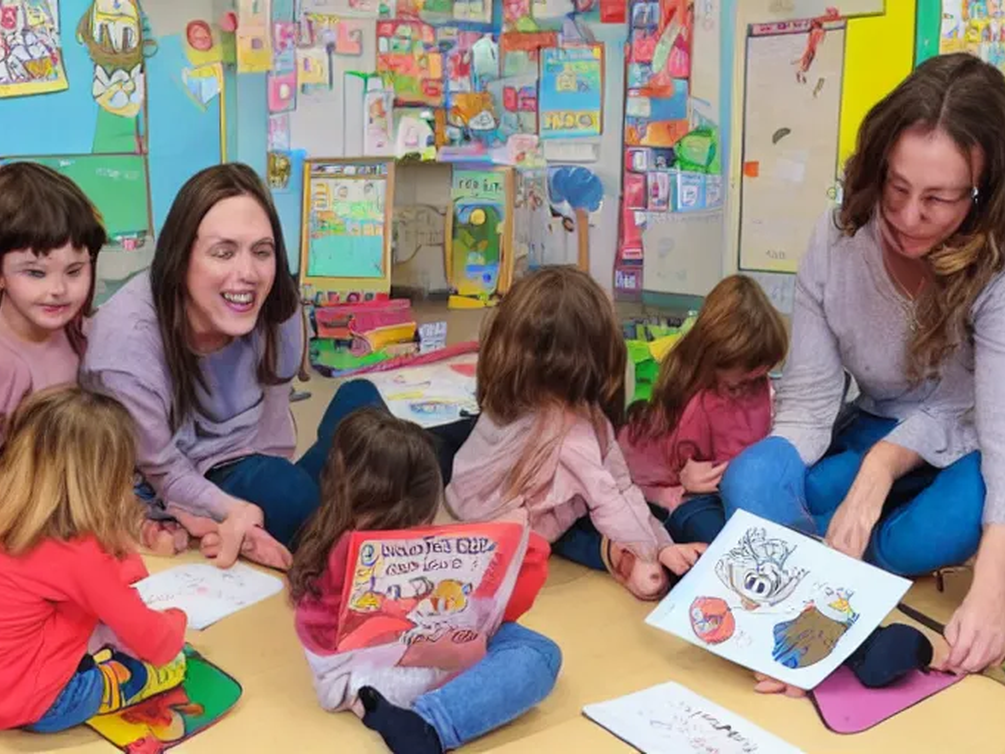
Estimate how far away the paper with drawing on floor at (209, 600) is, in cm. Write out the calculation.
Opposite edges: (135, 587), (283, 584)
True span ≈ 26.6 cm
Span in the image = √((283 − 135)² + (587 − 584)²) = 148 px
Focal length ≈ 1150 px
Distance = focal length × true span / span in the image = 1150 × 26.6 / 148 = 206.7 cm
